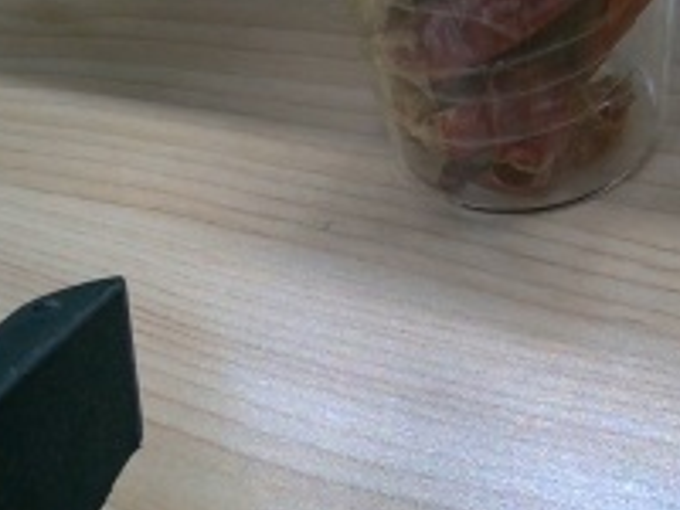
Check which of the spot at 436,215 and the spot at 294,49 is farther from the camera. The spot at 294,49
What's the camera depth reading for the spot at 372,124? 17.9 centimeters
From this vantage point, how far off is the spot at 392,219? 16.0 centimeters
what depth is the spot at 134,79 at 21.9 centimeters
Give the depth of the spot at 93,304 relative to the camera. 8.3 centimeters
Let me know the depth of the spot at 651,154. 15.1 centimeters
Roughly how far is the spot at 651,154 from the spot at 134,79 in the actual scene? 14.4 centimeters
